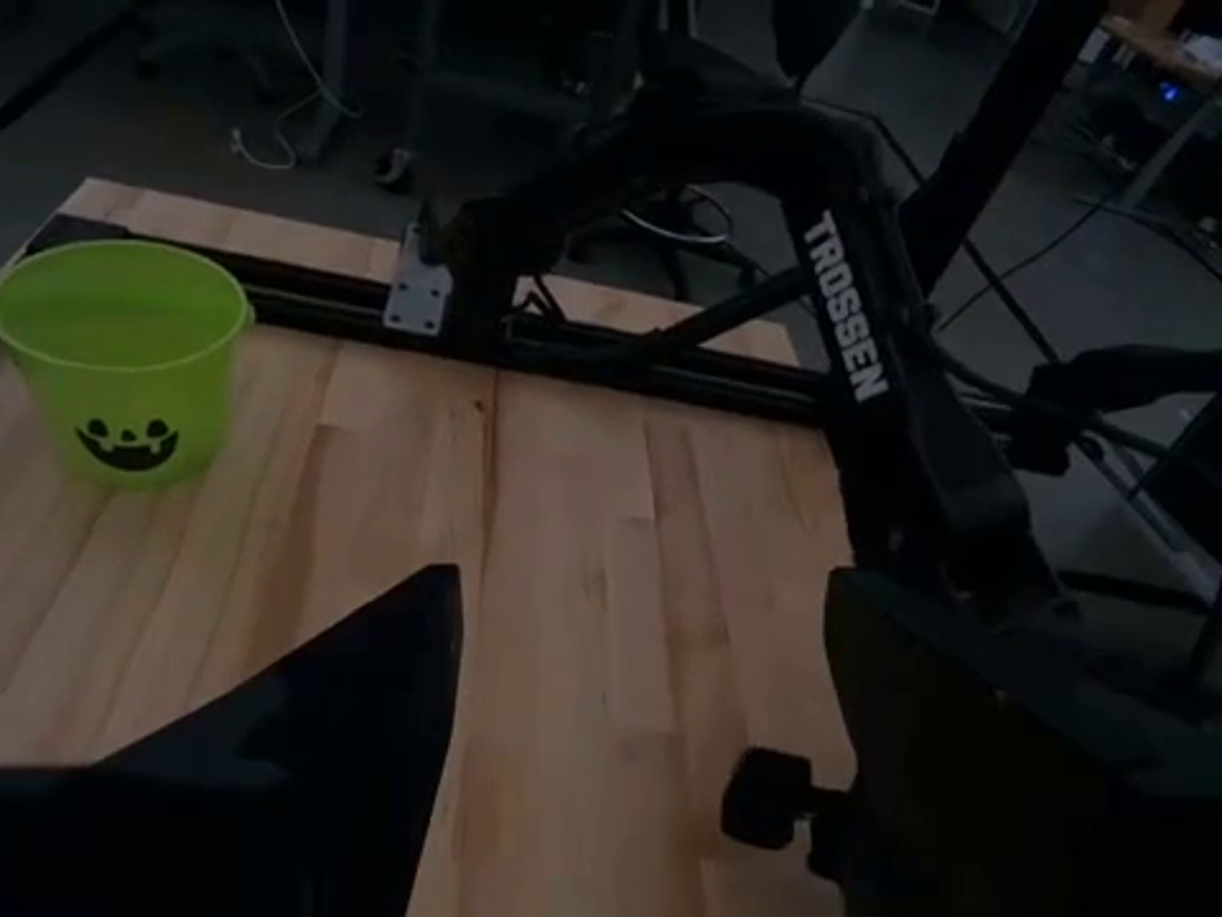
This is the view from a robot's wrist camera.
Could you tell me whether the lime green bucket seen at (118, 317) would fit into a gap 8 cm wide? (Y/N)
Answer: N.
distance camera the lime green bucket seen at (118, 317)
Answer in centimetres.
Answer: 57.9
